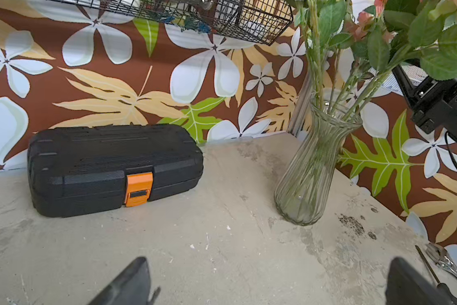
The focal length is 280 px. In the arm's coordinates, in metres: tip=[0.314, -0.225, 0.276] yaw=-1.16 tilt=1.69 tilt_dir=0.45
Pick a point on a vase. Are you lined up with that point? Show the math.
Vase: pixel (305, 184)
Going straight down, the gripper lands: below the picture
Error right in the picture ~ 0.124 m
Error up in the picture ~ 0.363 m
Picture right, in the arm's axes = (cos(yaw), sin(yaw)) = (cos(-1.16), sin(-1.16)) = (0.399, -0.917)
Picture up, in the arm's axes = (-sin(yaw), cos(yaw)) = (0.917, 0.399)
Move = error right * picture right + error up * picture up = 0.124 * (0.399, -0.917) + 0.363 * (0.917, 0.399) = (0.382, 0.031) m
Goal = tip + move = (0.314, -0.225) + (0.382, 0.031) = (0.696, -0.194) m
Distance to move = sqrt(0.382**2 + 0.031**2) = 0.383 m
Lined up (within 0.02 m)? 0.383 >= 0.02, so no
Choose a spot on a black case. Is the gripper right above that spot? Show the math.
Black case: pixel (80, 160)
Going straight down, the gripper lands: below the picture
Error right in the picture ~ -0.223 m
Error up in the picture ~ 0.278 m
Picture right, in the arm's axes = (cos(yaw), sin(yaw)) = (cos(-1.16), sin(-1.16)) = (0.399, -0.917)
Picture up, in the arm's axes = (-sin(yaw), cos(yaw)) = (0.917, 0.399)
Move = error right * picture right + error up * picture up = -0.223 * (0.399, -0.917) + 0.278 * (0.917, 0.399) = (0.166, 0.315) m
Goal = tip + move = (0.314, -0.225) + (0.166, 0.315) = (0.480, 0.090) m
Distance to move = sqrt(0.166**2 + 0.315**2) = 0.356 m
Lined up (within 0.02 m)? 0.356 >= 0.02, so no
